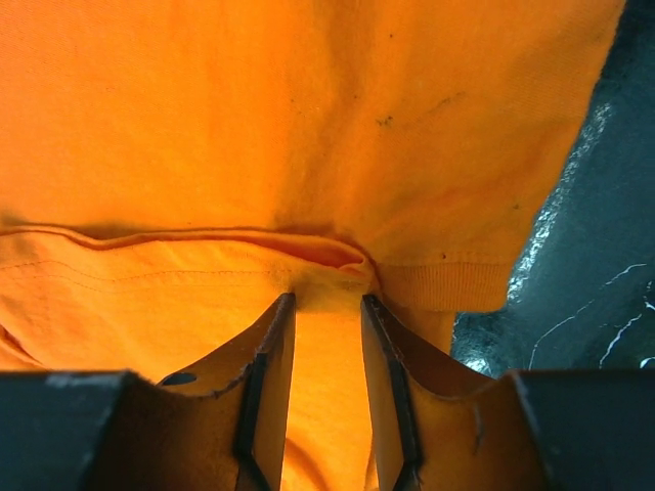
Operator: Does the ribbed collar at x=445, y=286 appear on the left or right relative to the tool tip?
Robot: My answer: right.
